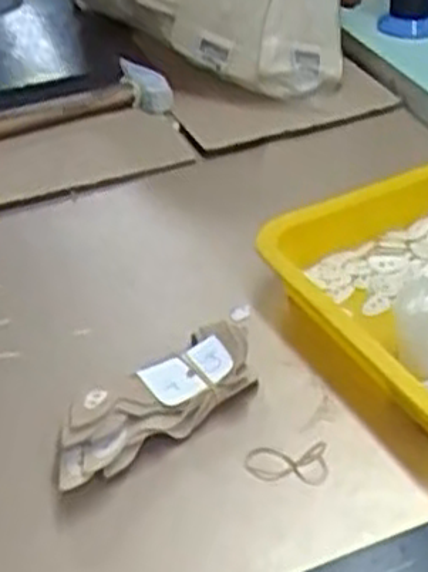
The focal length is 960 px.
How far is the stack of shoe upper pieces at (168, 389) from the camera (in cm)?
57.3
